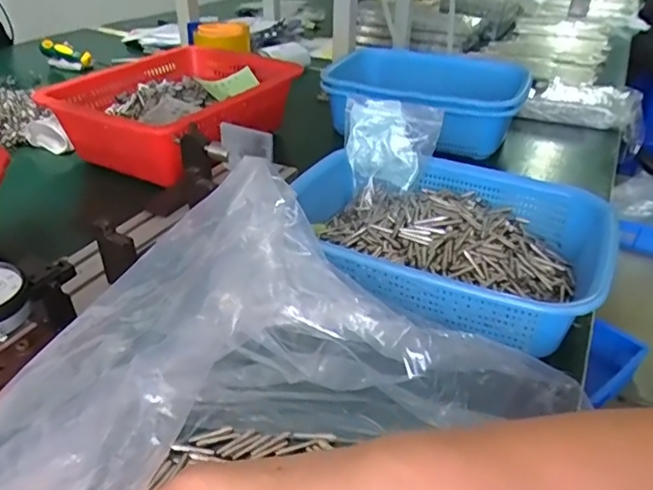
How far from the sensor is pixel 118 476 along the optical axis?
20.8 centimetres

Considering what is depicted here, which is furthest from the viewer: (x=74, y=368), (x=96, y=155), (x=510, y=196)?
(x=96, y=155)

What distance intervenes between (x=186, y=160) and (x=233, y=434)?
0.327 metres

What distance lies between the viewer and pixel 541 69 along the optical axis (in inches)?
42.01

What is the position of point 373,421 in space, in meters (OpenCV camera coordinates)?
(0.032, 0.119, 0.367)

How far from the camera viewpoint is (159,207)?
56.5 cm

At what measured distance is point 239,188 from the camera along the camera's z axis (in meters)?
0.344

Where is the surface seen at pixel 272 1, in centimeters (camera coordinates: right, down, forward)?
(-13.1, -58.8, 130.6)

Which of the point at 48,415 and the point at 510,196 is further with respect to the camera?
the point at 510,196

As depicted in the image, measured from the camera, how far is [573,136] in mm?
826

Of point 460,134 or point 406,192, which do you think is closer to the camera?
point 406,192

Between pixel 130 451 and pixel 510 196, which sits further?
pixel 510 196

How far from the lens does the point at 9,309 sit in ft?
1.123

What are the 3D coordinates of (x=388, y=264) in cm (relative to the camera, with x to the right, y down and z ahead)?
(4.7, 1.5, 41.0)

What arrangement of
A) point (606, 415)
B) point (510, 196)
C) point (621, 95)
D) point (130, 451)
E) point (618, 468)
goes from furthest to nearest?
point (621, 95), point (510, 196), point (606, 415), point (618, 468), point (130, 451)

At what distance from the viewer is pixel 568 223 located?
514 millimetres

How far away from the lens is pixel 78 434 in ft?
0.711

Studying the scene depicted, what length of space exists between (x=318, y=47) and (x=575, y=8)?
109.1 centimetres

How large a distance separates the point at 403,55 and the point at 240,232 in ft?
2.112

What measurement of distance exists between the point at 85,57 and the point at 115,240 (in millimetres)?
801

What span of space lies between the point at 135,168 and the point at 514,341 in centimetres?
47.9

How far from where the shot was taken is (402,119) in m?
0.551
